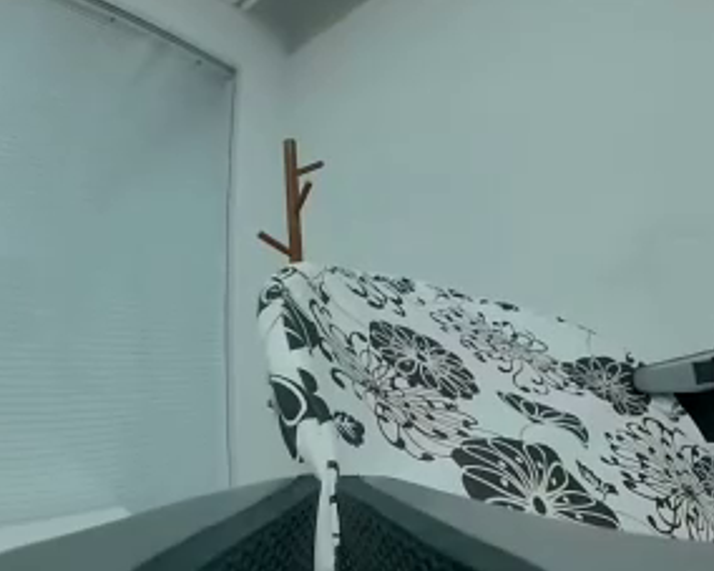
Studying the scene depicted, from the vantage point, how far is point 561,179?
886mm

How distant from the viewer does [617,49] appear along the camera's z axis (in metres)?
0.754

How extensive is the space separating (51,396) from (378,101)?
128.3 centimetres

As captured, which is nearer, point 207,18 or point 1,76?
point 1,76

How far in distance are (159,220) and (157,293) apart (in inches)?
9.80

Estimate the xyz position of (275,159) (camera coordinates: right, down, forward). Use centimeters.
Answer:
(-32.5, -51.3, 147.1)

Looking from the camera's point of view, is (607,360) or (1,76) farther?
(1,76)

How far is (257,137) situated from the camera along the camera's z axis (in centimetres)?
143.4

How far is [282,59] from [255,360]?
133.3cm

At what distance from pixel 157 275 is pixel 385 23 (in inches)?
43.03

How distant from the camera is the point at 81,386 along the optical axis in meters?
0.851

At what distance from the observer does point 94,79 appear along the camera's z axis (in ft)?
3.380

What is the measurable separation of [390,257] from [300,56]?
874 mm

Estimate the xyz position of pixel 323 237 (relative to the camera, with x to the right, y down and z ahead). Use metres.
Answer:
(-0.119, -0.170, 1.333)

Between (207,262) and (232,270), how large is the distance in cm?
9.4

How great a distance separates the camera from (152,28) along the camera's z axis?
1.210m

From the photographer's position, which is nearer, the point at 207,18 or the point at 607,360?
the point at 607,360

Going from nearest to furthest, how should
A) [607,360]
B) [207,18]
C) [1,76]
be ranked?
[607,360]
[1,76]
[207,18]

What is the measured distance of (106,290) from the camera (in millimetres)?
957

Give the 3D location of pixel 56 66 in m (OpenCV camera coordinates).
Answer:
(-0.970, -0.738, 0.925)

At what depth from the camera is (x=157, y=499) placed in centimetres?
93.3

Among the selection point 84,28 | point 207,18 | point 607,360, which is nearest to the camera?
point 607,360

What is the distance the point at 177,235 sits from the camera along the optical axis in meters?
1.168
